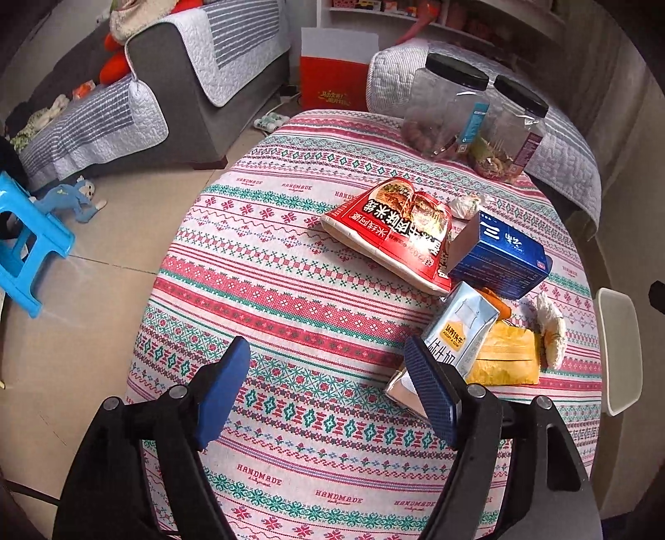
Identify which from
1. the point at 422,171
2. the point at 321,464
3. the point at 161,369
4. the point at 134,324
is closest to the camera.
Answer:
the point at 321,464

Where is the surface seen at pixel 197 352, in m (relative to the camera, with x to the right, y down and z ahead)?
(-0.125, 0.075, 0.214)

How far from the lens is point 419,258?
8.80 inches

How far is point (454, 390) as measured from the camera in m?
0.07

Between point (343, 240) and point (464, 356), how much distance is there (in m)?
0.16

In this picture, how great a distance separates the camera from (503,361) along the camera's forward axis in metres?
0.20

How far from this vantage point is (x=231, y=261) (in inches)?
10.24

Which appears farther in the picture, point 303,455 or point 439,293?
point 439,293

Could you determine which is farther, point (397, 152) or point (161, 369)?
point (397, 152)

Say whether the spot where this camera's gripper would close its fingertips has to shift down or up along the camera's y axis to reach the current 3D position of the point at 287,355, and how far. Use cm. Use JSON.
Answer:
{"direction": "down", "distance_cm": 3.7}

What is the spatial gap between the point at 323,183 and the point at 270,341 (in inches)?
7.87

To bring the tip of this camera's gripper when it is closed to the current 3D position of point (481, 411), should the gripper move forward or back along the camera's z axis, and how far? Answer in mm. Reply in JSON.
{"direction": "back", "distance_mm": 72}

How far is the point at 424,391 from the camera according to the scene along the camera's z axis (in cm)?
8.8

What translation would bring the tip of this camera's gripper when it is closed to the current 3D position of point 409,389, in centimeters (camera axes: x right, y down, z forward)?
(6.4, 5.5, 4.6)

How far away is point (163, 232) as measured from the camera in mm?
612

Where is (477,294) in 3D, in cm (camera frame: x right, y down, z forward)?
(13.4, 1.8, 20.0)

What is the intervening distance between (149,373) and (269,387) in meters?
0.13

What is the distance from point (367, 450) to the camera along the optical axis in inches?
7.06

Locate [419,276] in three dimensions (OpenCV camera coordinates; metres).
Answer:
(0.084, 0.002, 0.221)

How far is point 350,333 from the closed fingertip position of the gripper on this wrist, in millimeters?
101

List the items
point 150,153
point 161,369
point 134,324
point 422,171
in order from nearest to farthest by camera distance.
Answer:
point 161,369, point 422,171, point 134,324, point 150,153

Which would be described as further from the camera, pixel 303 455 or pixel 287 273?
pixel 287 273

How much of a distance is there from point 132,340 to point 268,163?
1.703 ft

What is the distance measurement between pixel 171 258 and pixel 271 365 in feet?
0.57

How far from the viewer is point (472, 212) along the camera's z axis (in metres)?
0.28

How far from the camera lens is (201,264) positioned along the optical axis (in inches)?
10.09
